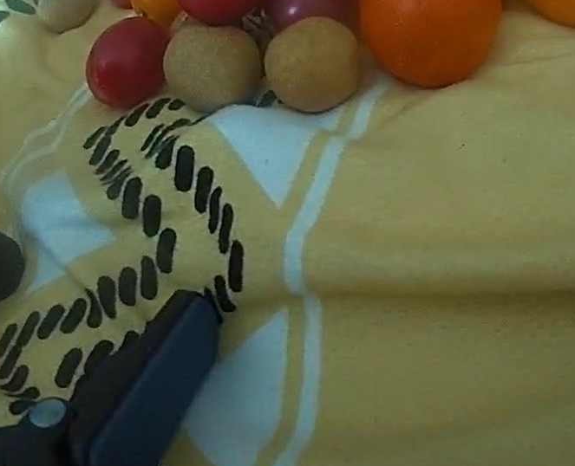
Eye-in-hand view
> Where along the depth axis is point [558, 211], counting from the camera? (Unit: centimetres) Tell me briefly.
By my estimate, point [558, 211] is 9.7 cm from the camera.
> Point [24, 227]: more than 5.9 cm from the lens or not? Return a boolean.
true
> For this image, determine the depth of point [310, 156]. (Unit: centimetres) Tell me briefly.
Measured from the camera, point [310, 156] is 11.6 cm away.
